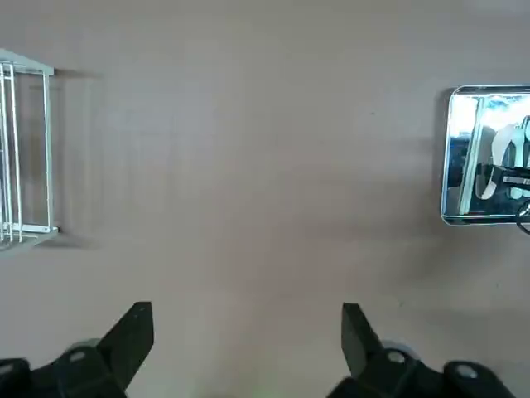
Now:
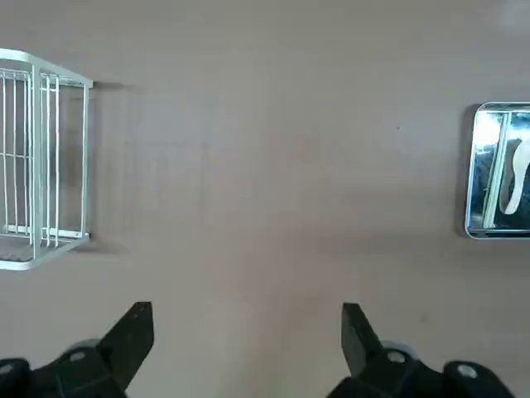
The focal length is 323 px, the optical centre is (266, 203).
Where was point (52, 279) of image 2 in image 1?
[20, 275]
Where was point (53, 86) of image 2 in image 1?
[8, 74]
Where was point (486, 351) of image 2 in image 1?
[463, 336]
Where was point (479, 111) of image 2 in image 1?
[453, 95]
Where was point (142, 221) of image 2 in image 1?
[111, 214]
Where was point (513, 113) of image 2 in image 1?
[489, 97]
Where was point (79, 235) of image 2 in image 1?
[47, 229]
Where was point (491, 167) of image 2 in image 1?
[467, 152]
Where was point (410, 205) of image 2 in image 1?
[386, 192]
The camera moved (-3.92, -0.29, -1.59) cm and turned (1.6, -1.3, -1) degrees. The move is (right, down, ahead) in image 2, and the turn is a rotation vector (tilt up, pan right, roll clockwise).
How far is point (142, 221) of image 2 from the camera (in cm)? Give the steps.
Match in image 1: (111, 214)
Lens distortion: small
With the camera's turn undone = (111, 214) rotated by (-1.6, 1.3, 1) degrees = (119, 220)
Parallax in x = 119 - 142 = -23 px
Pixels from centre = 119 - 266 = -147 px
Depth = (focal length × move right - pixels from centre × move ahead) / parallax = (323 × (-3.92) - (-147) × (-1.59)) / (-23) = (-1266.16 - 233.73) / (-23) = -1499.89 / (-23) = 65.2 cm
